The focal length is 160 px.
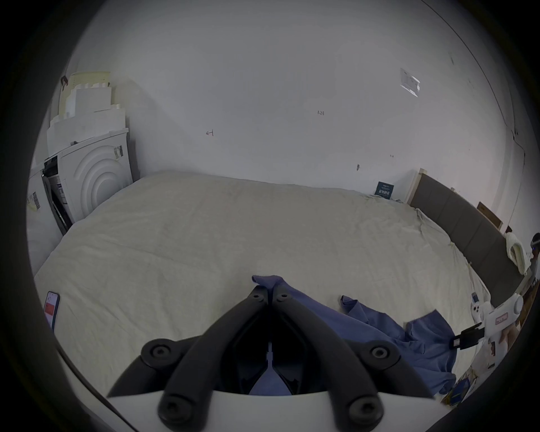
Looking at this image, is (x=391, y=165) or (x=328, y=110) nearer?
(x=328, y=110)

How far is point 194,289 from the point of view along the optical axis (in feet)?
1.00

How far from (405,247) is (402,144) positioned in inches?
32.66

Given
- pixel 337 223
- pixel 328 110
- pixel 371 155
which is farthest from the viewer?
pixel 371 155

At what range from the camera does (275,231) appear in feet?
1.73

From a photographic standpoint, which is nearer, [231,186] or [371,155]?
[231,186]

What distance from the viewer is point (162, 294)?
0.27 metres

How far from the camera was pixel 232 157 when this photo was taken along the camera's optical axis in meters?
0.92

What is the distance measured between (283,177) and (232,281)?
2.568 ft

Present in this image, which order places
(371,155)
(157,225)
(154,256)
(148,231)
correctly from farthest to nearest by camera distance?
(371,155) > (157,225) > (148,231) > (154,256)

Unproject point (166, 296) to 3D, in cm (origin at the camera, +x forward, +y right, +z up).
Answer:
(27.1, -22.6, -17.4)

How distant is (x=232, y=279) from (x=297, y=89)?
97.2 centimetres

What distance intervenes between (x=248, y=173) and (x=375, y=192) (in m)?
0.95

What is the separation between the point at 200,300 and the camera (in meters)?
0.29

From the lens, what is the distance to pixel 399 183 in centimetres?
99.3

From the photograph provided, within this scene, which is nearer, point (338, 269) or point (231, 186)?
point (338, 269)

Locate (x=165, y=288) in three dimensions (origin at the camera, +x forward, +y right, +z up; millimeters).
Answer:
(285, -237, -163)

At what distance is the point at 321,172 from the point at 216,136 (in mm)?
701

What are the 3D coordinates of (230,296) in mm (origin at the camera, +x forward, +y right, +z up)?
(310, -87, -173)

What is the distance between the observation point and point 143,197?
57.5 cm

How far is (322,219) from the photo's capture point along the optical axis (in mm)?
632

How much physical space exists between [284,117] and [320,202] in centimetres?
52.9

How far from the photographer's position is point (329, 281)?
1.229 feet
